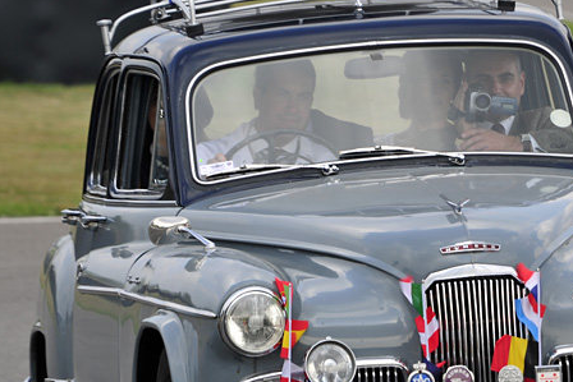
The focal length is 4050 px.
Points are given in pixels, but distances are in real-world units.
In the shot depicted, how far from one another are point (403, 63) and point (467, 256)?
7.26ft

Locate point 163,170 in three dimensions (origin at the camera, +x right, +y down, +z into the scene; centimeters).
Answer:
(-42, -7, 1380)

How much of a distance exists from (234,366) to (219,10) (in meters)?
3.83

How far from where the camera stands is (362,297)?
11552 mm

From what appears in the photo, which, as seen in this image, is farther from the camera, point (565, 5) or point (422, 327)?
point (565, 5)

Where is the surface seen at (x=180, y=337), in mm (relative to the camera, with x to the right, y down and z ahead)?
(-304, 424, 11704)

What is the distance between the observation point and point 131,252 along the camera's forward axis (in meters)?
13.4

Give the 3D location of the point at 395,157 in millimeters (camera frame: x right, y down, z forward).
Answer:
(364, -111, 13488)

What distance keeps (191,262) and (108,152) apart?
3202 millimetres

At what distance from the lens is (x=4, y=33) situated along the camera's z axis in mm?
39541

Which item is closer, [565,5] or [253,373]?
[253,373]

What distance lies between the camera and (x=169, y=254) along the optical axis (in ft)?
41.3

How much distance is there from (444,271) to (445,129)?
85.4 inches

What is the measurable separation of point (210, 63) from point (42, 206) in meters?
16.6

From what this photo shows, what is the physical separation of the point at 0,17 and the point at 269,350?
28048 millimetres

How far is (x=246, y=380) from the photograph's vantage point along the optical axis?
1140 centimetres

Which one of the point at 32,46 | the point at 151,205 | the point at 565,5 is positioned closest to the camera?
the point at 151,205

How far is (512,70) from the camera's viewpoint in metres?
14.0

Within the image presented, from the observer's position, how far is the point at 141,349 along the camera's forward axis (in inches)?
494

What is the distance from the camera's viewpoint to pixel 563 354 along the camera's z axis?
11524 millimetres

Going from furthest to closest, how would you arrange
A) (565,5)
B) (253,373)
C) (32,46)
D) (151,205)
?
(565,5), (32,46), (151,205), (253,373)

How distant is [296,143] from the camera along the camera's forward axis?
13581 millimetres

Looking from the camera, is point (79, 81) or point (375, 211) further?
point (79, 81)
